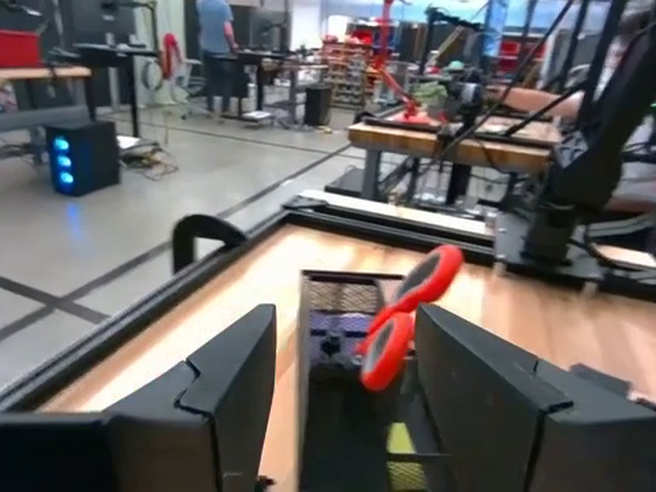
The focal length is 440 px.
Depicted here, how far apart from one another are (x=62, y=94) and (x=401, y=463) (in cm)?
389.6

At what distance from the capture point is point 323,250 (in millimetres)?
604

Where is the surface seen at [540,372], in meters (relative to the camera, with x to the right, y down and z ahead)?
(0.034, 0.020, 0.071)

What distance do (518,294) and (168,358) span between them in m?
0.401

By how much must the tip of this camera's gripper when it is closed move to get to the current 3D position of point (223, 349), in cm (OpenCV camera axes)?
(-2.5, -0.2, -3.2)

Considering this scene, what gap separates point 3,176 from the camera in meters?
3.317

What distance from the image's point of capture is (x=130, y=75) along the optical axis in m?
3.824

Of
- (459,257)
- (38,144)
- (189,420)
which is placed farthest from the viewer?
(38,144)

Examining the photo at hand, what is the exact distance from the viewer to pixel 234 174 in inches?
148.33

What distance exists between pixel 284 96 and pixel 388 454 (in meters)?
5.693

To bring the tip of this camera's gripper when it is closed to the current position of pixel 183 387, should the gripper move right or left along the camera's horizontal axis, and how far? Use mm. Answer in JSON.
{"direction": "left", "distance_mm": 27}

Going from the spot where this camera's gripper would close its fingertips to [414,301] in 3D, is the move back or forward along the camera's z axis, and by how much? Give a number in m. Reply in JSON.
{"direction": "forward", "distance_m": 0.111}

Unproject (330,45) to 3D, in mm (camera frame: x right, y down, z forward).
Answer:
(20, -2348, 5200)

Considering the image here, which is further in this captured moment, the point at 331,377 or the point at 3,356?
the point at 3,356

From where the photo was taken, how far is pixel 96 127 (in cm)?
304.7

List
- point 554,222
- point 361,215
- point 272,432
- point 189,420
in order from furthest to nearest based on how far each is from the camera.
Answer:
point 361,215
point 554,222
point 272,432
point 189,420

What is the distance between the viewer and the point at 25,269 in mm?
2103

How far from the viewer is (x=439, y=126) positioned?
1.576m

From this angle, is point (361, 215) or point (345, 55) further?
point (345, 55)

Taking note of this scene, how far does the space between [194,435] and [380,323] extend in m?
0.204

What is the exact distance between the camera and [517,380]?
68mm

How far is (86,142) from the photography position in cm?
300.7

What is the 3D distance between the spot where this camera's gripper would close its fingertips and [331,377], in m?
0.134

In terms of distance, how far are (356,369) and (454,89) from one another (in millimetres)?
1292

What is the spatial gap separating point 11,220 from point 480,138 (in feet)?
8.793

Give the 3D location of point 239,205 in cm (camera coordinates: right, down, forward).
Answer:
(-61.9, -28.2, 308.7)

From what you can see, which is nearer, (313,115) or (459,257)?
(459,257)
